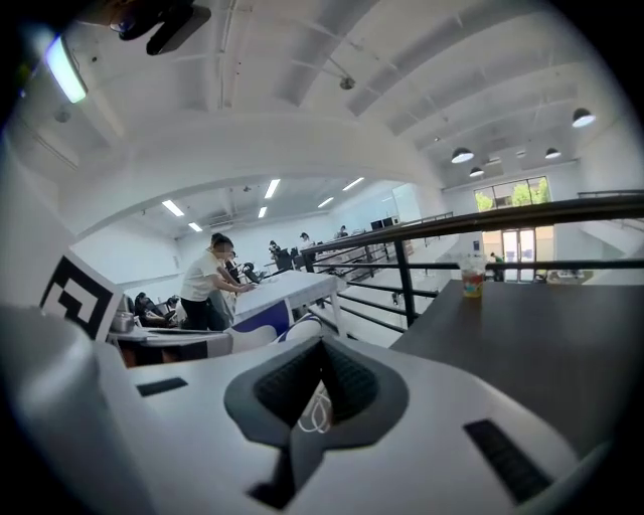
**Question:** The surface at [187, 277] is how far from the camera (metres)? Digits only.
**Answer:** 1.365

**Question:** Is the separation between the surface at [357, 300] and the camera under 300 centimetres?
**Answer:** Yes.

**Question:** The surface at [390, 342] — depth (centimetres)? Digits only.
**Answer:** 116.4

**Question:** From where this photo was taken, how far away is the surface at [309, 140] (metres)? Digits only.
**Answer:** 2.272

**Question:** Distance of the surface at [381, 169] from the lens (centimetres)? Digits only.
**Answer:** 321.4

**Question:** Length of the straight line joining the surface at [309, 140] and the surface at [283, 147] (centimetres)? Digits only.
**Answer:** 56.7

